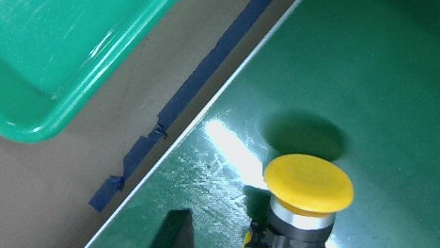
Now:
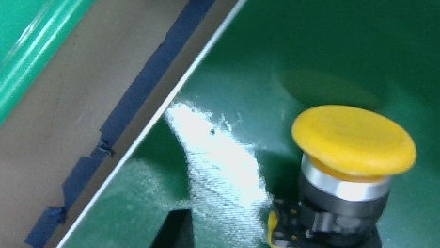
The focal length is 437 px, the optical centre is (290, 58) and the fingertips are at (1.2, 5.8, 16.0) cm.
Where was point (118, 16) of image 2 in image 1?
[181, 26]
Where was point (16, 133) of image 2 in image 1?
[92, 113]
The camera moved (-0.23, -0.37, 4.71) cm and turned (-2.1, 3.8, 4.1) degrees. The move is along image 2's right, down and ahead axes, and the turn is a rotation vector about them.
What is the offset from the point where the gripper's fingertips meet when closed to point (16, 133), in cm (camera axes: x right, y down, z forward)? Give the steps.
Same point in image 1: (92, 113)
Lens distortion: small
Without the rotation = (92, 113) rotated by (2.1, -3.8, -4.1) degrees = (61, 114)
Parallax in x = 61 − 16 = 45 px
Pixels from centre = 61 − 290 = -229 px
Depth = (focal length × move right − pixels from centre × move ahead) ÷ parallax = (437 × (-0.23) − (-229) × 4.71) ÷ 45 = (-100.51 − (-1078.59)) ÷ 45 = 978.08 ÷ 45 = 21.7 cm
Right of the camera = (x − centre x) × depth ÷ focal length = (16 − 290) × 21.7 ÷ 437 = -13.6 cm
Down from the camera = (y − centre y) × depth ÷ focal length = (133 − 58) × 21.7 ÷ 437 = 3.7 cm
From the fingertips = (right, down, depth) − fingertips = (-13.6, 3.7, 21.7) − (1.2, 5.8, 16.0) = (-14.8, -2.1, 5.7) cm
Between the fingers? no
